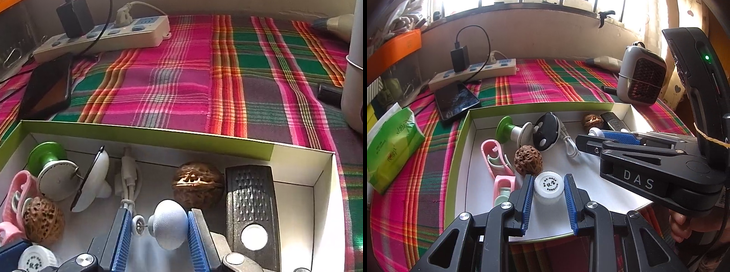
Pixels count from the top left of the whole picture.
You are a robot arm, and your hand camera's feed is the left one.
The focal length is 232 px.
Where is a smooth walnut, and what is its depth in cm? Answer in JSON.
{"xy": [198, 185], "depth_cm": 12.0}
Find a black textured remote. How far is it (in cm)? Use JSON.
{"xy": [252, 203], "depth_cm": 10.9}
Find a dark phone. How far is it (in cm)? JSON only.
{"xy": [47, 88], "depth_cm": 26.8}
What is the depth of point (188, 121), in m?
0.19
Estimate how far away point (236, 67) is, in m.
0.23
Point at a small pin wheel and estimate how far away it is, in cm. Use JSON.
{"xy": [169, 224], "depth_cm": 10.7}
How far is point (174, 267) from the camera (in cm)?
11.7
